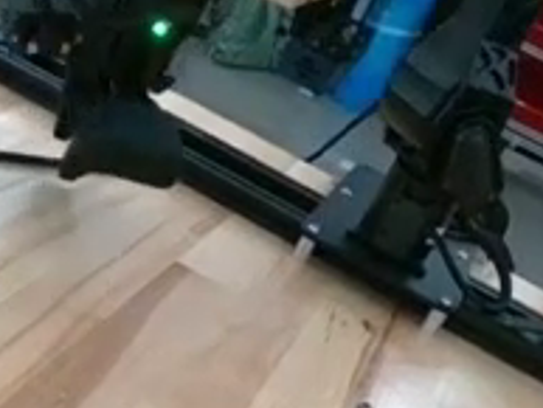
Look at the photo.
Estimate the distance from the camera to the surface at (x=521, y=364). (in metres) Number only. 0.67
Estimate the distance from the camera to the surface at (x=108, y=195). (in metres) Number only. 0.63
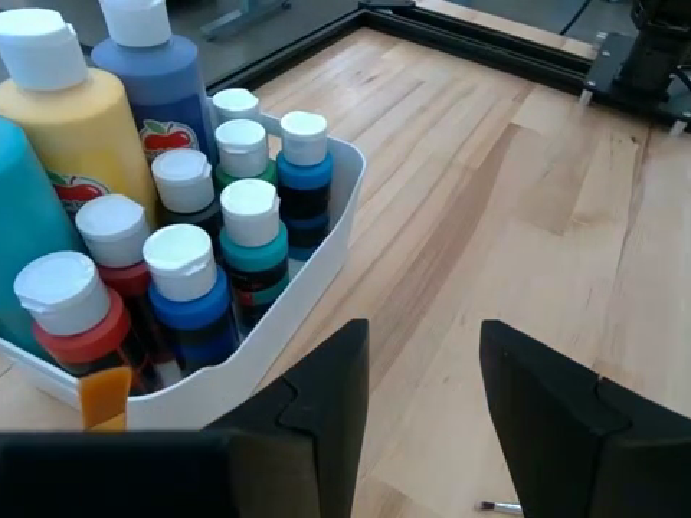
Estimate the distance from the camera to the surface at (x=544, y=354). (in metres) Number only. 0.08
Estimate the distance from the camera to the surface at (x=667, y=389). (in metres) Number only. 0.28
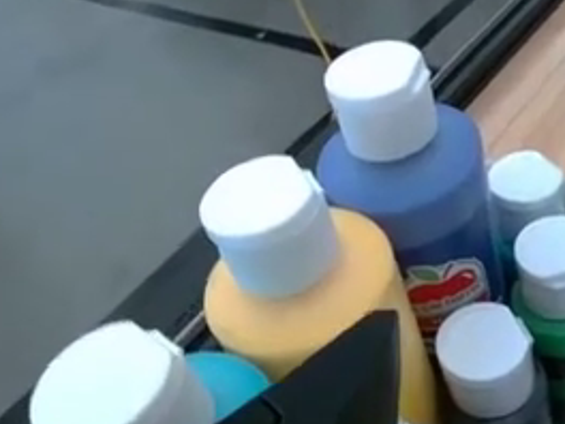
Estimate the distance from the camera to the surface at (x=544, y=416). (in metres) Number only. 0.20
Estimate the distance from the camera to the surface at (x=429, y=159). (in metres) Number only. 0.19
